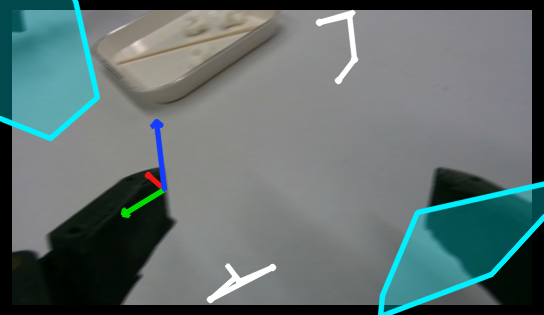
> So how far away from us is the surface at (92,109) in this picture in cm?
22.7 centimetres.
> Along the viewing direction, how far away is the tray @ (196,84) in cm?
21.0 centimetres.
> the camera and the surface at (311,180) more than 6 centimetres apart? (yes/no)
Yes.
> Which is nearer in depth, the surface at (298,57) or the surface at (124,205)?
The surface at (124,205).
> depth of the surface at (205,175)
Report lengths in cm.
15.7 centimetres.
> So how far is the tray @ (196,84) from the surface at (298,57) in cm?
8.4 centimetres.
